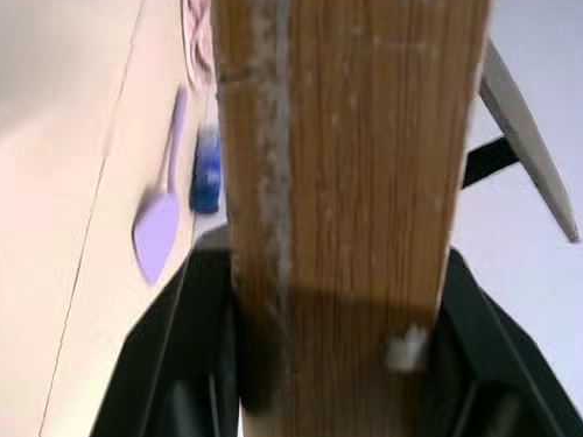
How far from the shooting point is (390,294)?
0.212ft

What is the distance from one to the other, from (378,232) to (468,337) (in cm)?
1.8

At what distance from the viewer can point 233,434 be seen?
71 millimetres

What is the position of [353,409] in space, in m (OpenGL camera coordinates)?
(0.010, -0.030, -0.073)

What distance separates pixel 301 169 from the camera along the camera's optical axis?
0.198 feet

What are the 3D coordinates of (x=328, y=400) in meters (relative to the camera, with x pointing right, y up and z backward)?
(0.006, -0.029, -0.073)

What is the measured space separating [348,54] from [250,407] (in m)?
0.056

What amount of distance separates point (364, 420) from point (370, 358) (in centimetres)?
1.3

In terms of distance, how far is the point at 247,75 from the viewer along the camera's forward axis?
0.192 ft

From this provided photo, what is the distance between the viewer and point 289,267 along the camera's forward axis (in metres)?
0.063

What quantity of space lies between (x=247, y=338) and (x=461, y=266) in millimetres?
37

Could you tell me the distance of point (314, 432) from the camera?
0.249ft

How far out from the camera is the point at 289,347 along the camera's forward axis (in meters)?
0.068

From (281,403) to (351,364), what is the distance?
0.014 metres

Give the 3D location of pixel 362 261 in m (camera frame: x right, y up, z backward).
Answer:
(0.010, -0.006, -0.063)

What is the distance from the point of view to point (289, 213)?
6.2 cm

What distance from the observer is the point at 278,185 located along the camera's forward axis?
0.061 meters
